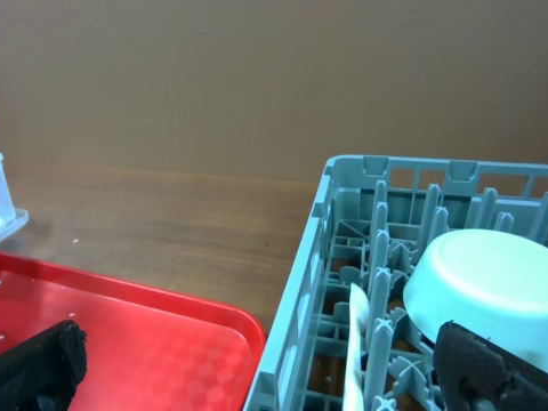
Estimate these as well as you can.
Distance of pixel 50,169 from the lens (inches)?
Pixel 50,169 sits 28.6 inches from the camera.
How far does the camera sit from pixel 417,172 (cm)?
From where the picture was taken, pixel 417,172 is about 42.9 centimeters away.
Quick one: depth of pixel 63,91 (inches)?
The distance between the lens and pixel 63,91 is 26.8 inches.
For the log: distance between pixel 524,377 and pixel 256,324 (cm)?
Taking depth into account, pixel 524,377 and pixel 256,324 are 27.5 centimeters apart.
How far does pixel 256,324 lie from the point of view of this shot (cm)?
The z-distance from the camera to pixel 256,324 is 32.6 centimeters.
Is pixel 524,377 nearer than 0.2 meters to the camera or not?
Yes.
